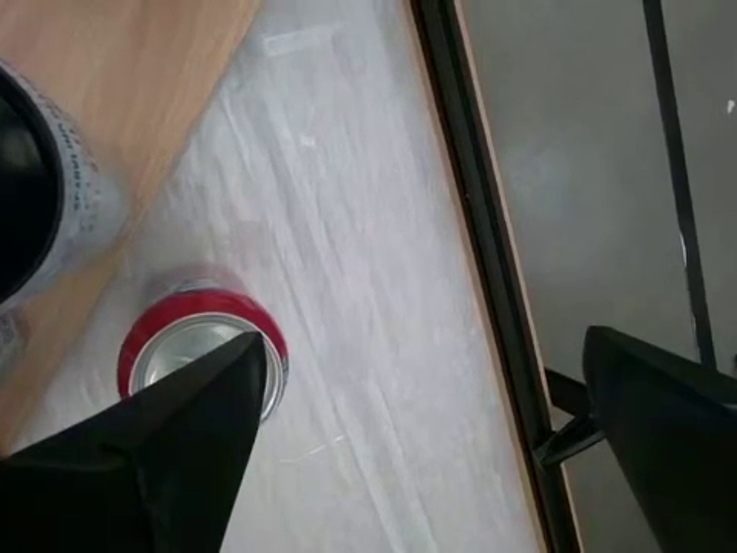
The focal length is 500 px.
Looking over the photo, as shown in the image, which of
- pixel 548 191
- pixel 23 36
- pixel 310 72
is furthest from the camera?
pixel 548 191

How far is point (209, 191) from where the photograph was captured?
11.59 inches

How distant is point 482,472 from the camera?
1.285ft

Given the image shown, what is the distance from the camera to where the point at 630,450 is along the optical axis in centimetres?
9.2

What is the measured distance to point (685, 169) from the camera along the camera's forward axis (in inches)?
61.85

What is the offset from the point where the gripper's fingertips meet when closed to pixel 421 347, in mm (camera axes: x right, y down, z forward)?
(26, 33, 249)

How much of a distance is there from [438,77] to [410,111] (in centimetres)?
2.9

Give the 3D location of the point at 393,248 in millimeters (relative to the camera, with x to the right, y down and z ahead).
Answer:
(17, -20, 341)

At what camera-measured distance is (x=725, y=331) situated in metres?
1.732

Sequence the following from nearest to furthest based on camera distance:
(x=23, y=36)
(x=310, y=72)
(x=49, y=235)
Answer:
1. (x=49, y=235)
2. (x=23, y=36)
3. (x=310, y=72)

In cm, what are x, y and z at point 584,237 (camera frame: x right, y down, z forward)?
(64.0, -11.6, 146.1)

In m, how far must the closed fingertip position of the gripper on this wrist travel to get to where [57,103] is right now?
0.213

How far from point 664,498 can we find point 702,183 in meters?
1.880

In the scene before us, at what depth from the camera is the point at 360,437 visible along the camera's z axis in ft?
1.149

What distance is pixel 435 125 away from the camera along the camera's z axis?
1.117 ft

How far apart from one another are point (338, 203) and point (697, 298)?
5.771 ft

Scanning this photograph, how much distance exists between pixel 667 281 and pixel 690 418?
1.785 m

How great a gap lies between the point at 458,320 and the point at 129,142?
0.242 m

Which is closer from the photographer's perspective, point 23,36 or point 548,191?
point 23,36

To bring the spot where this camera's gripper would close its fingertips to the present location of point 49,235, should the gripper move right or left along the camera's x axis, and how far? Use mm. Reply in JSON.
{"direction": "left", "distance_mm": 75}

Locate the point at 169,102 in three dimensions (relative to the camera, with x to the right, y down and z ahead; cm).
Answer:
(-9.5, -8.4, 23.9)

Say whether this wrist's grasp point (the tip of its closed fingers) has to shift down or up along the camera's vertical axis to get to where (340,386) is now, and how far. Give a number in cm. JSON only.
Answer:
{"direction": "down", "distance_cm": 5.6}

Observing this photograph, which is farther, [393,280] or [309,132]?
[393,280]

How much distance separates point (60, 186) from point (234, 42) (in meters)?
0.177

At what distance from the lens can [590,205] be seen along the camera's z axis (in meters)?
1.453

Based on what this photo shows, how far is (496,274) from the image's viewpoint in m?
0.359
